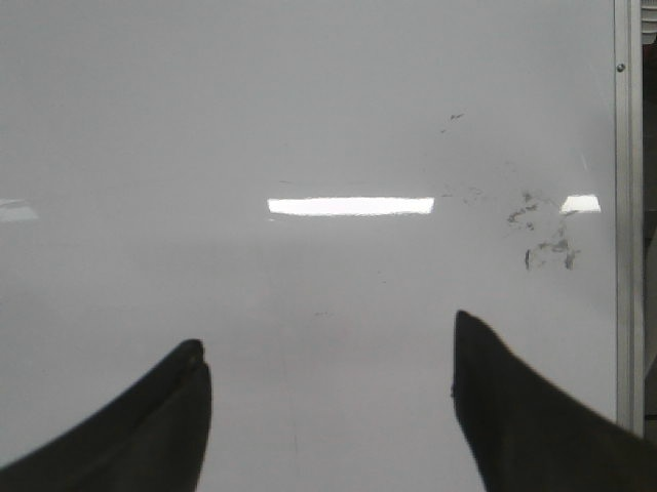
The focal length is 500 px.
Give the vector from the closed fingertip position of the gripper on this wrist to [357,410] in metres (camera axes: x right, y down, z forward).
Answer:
(0.022, 0.103, 0.271)

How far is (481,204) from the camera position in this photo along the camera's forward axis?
1.259ft

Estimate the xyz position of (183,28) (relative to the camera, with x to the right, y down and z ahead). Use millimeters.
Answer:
(-104, -151, 372)

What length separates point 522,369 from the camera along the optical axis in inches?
3.66

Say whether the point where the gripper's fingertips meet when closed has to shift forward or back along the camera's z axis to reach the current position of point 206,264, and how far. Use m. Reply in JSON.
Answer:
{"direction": "forward", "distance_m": 0.262}

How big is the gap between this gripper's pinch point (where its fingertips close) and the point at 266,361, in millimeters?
279

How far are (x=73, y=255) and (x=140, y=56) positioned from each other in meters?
0.15

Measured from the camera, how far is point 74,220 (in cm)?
37.4

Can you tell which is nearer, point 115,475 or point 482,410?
point 115,475

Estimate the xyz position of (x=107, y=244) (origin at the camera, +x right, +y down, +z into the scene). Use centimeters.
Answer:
(-16.1, 0.8, 37.5)

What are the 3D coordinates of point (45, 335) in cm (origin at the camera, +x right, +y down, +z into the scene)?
(-20.6, 7.5, 37.7)

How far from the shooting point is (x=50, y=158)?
37.2 cm

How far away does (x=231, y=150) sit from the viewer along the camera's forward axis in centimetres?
37.6

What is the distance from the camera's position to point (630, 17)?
378mm

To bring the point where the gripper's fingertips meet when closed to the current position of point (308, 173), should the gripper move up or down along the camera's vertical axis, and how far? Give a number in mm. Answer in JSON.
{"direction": "up", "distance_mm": 77}

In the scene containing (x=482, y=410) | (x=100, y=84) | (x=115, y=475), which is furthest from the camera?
(x=100, y=84)

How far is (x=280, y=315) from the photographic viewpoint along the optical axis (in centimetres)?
38.2

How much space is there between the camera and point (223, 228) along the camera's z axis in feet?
1.24

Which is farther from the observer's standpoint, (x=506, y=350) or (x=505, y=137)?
(x=505, y=137)

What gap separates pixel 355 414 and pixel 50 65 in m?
0.34

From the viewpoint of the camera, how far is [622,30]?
0.38m

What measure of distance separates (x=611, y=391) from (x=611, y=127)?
202 mm

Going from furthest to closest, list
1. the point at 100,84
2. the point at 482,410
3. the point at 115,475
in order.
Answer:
the point at 100,84, the point at 482,410, the point at 115,475

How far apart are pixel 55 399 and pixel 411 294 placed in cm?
27.7

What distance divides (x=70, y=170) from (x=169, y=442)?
13.21 inches

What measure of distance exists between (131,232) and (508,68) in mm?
306

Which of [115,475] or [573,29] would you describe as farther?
[573,29]
